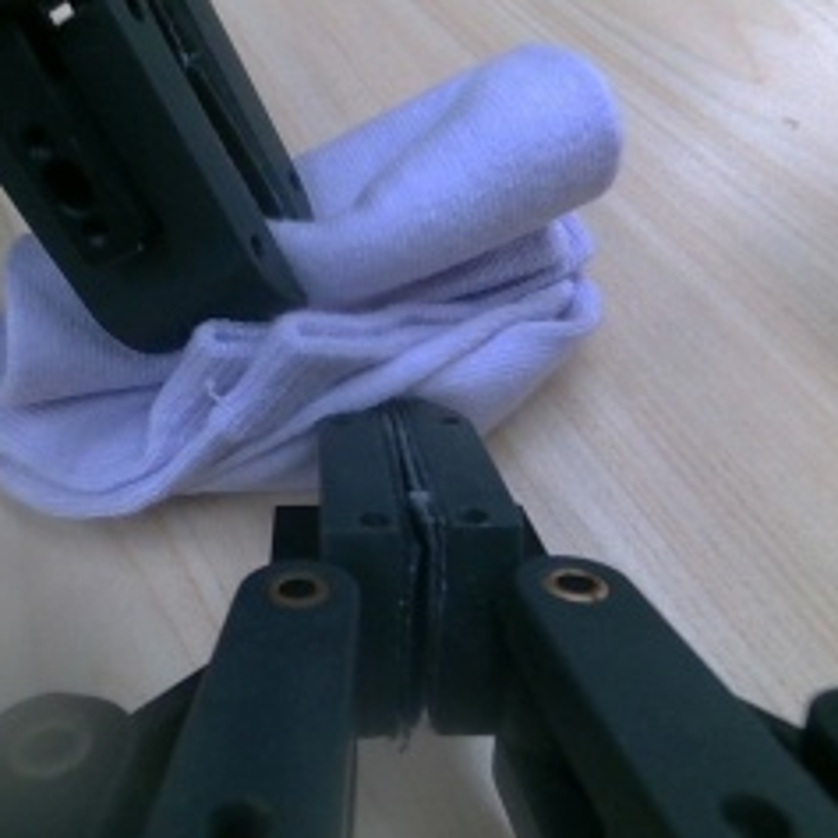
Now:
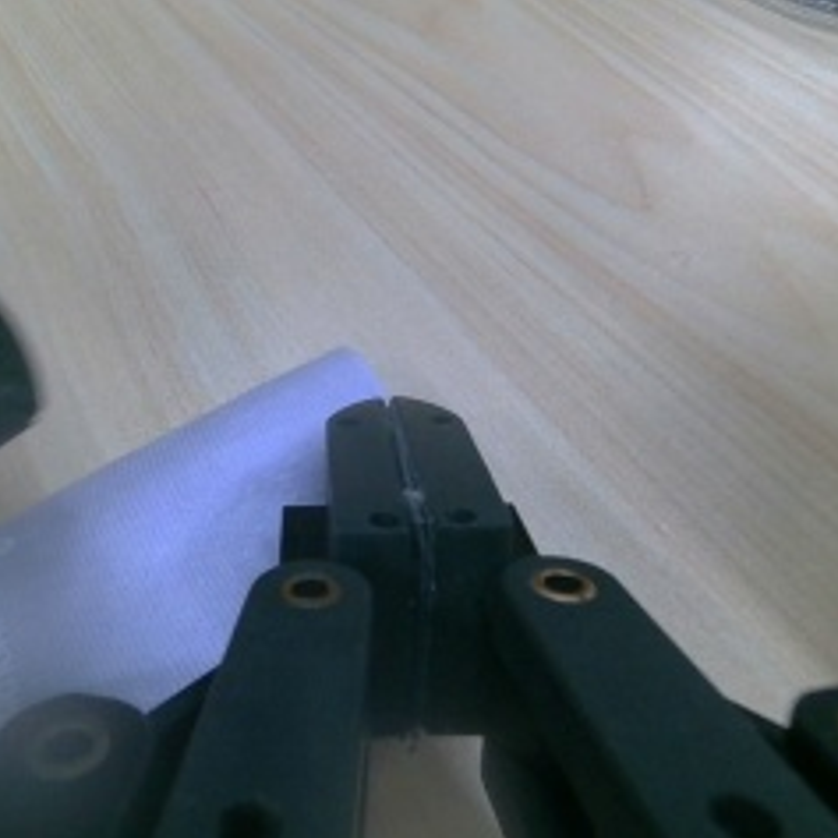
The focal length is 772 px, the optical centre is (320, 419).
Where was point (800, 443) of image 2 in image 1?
out of view
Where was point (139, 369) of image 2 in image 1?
hidden
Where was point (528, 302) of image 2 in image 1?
[649, 147]
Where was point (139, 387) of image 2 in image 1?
hidden
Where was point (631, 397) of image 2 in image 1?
[748, 230]
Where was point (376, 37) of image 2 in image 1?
out of view
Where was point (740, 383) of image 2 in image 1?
out of view
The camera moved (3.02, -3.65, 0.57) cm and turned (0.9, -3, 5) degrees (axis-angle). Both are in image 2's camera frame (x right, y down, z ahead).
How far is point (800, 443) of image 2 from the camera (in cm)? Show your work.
Same point in image 1: out of view, so can't triangulate
Depth by eye: about 12.5 cm
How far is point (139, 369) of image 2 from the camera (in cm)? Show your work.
Same point in image 1: hidden, so can't triangulate
Depth by eye: about 15.1 cm
